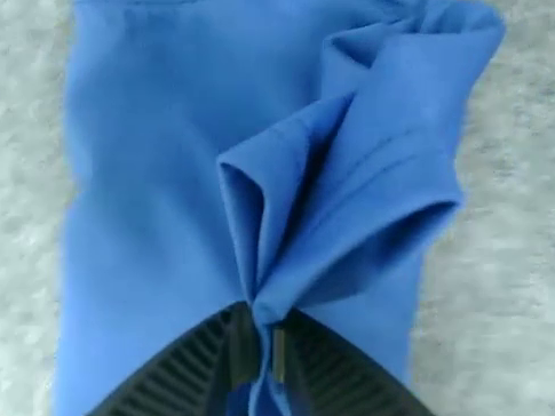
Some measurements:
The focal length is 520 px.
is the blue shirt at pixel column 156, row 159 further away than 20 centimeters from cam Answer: no
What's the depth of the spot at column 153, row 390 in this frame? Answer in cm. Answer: Depth: 9.8 centimeters.
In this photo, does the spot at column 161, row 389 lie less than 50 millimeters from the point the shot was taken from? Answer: no
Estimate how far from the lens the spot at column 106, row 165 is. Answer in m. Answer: The spot at column 106, row 165 sits about 0.173 meters away.
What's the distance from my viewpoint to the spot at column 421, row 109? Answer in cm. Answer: Around 13.4 centimeters.
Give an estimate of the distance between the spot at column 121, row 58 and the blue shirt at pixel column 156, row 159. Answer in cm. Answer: Roughly 3.5 centimeters in a straight line.
